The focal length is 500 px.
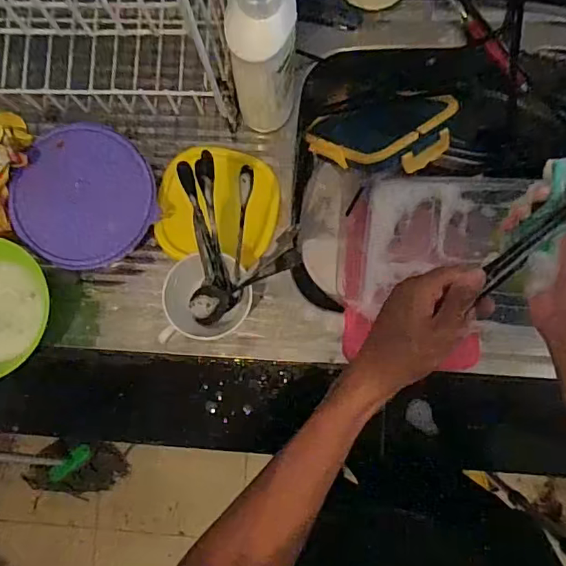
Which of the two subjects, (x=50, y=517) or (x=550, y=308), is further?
(x=50, y=517)

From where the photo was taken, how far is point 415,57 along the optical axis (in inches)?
24.67

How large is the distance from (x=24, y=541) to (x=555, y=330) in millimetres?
1457

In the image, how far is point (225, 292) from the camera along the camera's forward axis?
0.548m

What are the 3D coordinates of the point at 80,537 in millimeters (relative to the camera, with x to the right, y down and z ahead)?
(-554, 695, 1332)

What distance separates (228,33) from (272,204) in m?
0.198

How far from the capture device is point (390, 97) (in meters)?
0.644

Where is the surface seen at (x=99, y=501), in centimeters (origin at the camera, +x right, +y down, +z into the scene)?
(-49.9, 59.3, 132.8)

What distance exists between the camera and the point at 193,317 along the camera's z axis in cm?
54.4

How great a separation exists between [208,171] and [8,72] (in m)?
0.306

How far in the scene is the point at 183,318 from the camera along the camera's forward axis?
1.773 feet

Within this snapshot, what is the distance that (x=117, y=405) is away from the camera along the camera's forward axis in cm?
57.3

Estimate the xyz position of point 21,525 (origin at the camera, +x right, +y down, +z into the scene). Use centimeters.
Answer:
(-70.0, 64.7, 129.7)

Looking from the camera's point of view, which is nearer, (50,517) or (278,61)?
(278,61)

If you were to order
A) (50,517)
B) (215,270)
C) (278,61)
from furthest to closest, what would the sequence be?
(50,517) → (215,270) → (278,61)

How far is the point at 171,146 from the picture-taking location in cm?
64.1

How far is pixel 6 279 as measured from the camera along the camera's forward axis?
52.8 centimetres

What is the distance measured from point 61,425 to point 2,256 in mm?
201

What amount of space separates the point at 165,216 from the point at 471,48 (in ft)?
1.310

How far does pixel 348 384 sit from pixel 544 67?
1.437ft

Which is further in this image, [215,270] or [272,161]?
[272,161]

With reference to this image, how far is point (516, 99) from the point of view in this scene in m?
0.570

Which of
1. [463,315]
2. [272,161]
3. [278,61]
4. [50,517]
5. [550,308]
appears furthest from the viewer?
[50,517]
